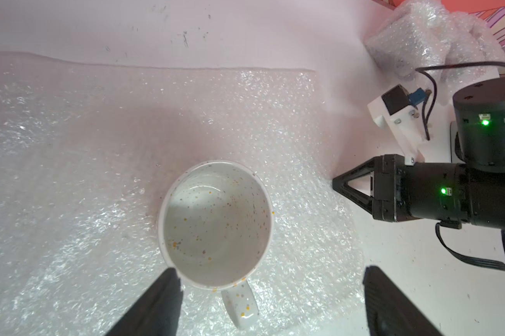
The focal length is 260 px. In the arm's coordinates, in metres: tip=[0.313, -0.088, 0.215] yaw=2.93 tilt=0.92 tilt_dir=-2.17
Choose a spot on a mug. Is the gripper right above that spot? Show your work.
Mug: at (216, 225)
Going straight down, the gripper lands at: (183, 255)
Gap right in the picture ≈ 0.031 m
Gap up in the picture ≈ 0.026 m
Picture right, in the arm's axes = (cos(yaw), sin(yaw)) = (cos(2.93), sin(2.93)) = (-0.978, 0.210)
Picture up, in the arm's axes = (-sin(yaw), cos(yaw)) = (-0.210, -0.978)
Move = gap right × picture right + gap up × picture up = 0.031 × (-0.978, 0.210) + 0.026 × (-0.210, -0.978) = (-0.036, -0.019) m
New position = tip + move = (0.313, -0.088) + (-0.036, -0.019) = (0.277, -0.107) m
Length of the move = √((-0.036)² + (-0.019)²) = 0.041 m
Lined up (within 0.02 m)? 0.041 ≥ 0.02, so no
